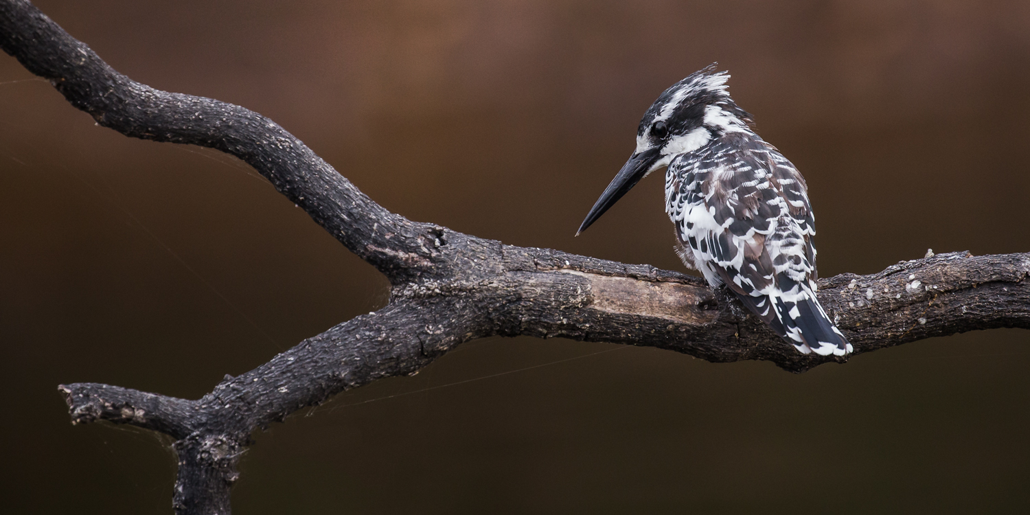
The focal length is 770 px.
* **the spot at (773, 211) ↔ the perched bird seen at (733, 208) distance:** 2.0 cm
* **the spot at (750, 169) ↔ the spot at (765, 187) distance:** 1.4 cm
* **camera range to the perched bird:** 38.6 cm
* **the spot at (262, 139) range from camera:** 36.5 cm
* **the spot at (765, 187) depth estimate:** 39.5 cm
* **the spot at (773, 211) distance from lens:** 38.5 cm
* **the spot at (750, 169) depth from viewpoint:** 40.4 cm
